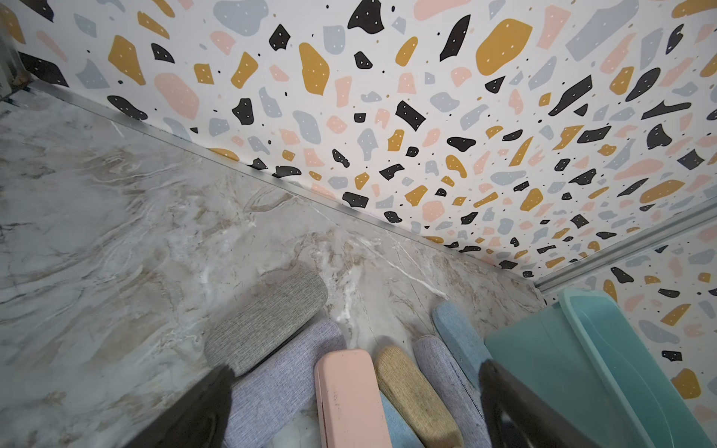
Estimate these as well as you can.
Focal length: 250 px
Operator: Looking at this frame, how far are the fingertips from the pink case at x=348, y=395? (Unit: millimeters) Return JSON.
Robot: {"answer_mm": 207}
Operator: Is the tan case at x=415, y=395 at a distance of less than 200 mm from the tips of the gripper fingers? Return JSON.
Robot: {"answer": false}
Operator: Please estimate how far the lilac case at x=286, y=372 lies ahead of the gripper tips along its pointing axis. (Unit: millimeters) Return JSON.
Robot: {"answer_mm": 119}
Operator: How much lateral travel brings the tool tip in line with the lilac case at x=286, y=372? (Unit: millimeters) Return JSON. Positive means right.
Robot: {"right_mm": -73}
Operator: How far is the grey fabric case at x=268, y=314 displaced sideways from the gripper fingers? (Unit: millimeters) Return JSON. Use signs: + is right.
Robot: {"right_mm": -101}
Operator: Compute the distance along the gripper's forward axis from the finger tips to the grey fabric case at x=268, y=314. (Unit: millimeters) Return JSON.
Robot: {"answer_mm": 161}
